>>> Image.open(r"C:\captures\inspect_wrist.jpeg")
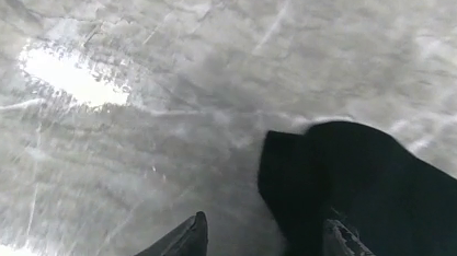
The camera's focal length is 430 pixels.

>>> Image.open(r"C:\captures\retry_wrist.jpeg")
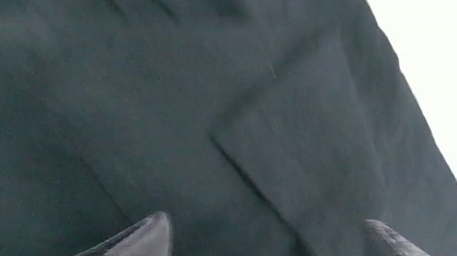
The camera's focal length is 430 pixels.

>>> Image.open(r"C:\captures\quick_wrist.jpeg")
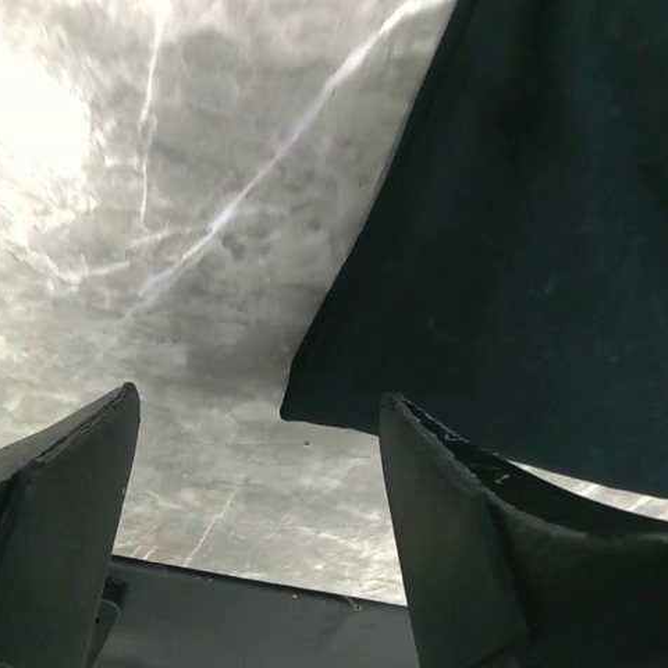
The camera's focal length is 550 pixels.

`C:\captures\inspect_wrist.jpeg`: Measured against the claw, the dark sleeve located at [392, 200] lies right.
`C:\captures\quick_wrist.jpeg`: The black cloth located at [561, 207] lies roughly 10.6 cm from the fingertips.
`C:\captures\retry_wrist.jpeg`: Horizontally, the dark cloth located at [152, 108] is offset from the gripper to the left.
